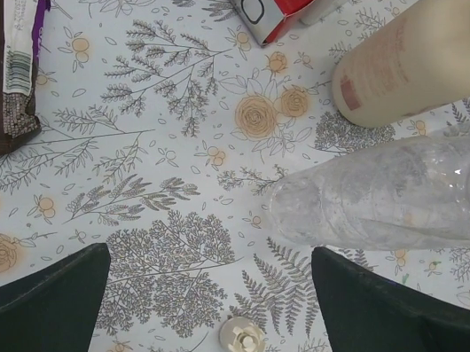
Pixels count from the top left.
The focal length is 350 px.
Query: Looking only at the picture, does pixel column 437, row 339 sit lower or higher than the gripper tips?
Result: lower
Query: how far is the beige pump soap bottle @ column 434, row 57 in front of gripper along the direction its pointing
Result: 139 millimetres
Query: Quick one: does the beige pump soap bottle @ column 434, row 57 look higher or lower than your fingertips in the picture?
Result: higher
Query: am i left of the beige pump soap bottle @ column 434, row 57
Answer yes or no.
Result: yes
